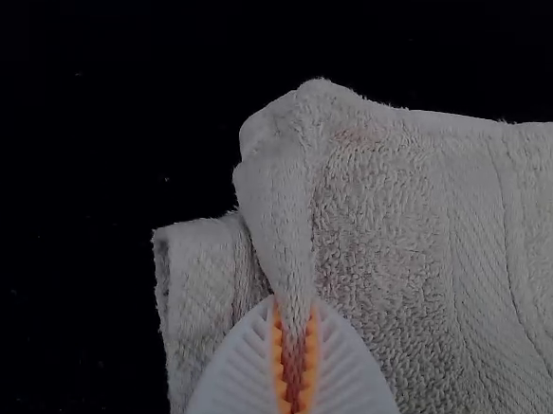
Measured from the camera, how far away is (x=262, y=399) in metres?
0.10

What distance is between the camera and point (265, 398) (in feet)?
0.33

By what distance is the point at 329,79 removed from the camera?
0.17 m

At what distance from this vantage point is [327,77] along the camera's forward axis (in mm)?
166

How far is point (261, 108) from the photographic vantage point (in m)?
0.16

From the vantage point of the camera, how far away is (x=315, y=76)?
16.6cm
